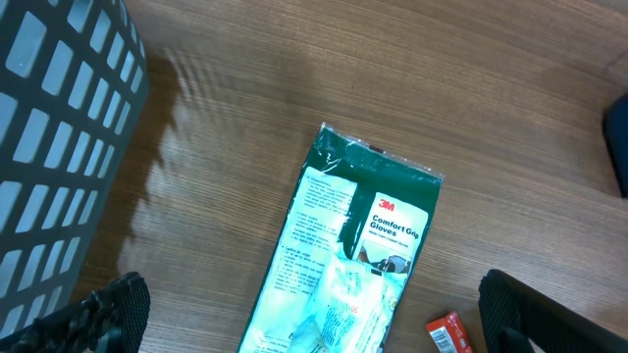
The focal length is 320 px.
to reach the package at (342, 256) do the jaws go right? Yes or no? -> yes
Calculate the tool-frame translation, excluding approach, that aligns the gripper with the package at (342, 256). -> 24mm to the right; 109mm down
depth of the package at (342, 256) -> 273mm
